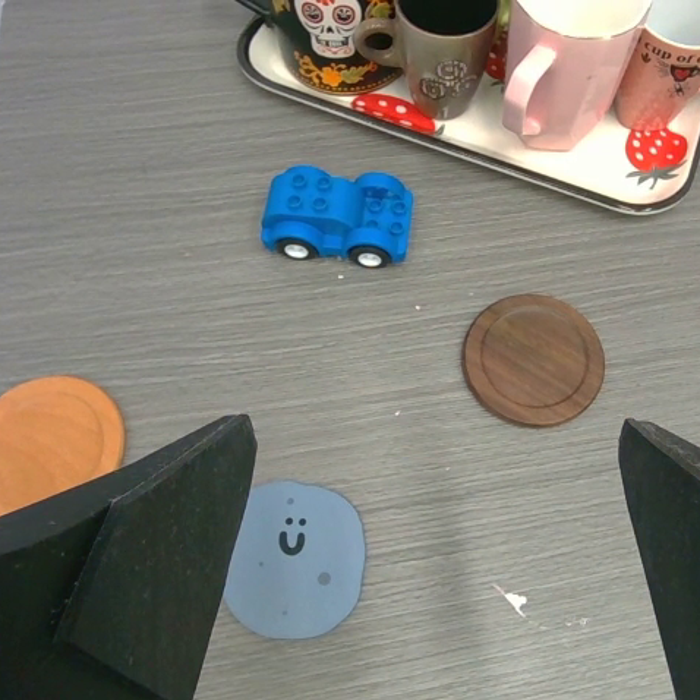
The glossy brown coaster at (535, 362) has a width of 9 cm.
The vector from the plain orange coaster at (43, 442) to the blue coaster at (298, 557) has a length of 16 cm.
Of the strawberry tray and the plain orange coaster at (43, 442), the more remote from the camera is the strawberry tray.
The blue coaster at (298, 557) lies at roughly 35 cm from the camera.
